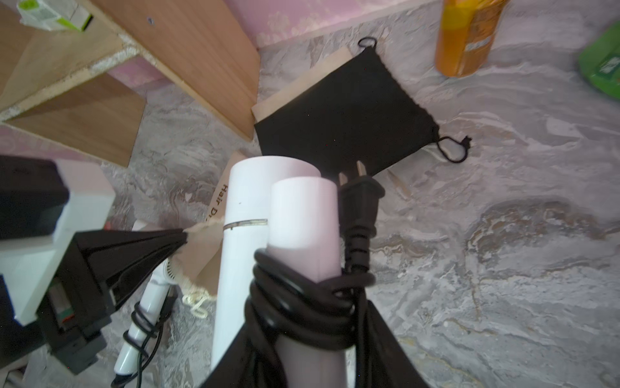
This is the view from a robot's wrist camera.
Which of the two, the spot at 188,258 or the spot at 257,365, is further from the camera?
Answer:
spot at 188,258
From where this photo was taken, how far away is the spot at 476,36 in inches? Digits only.
Answer:
9.9
How far away from the viewer does the spot at 391,244 sit in inches? Digits only.
Answer:
11.3
Estimate depth: the spot at 56,195. Give it in inches. Digits only.
Answer:
4.2
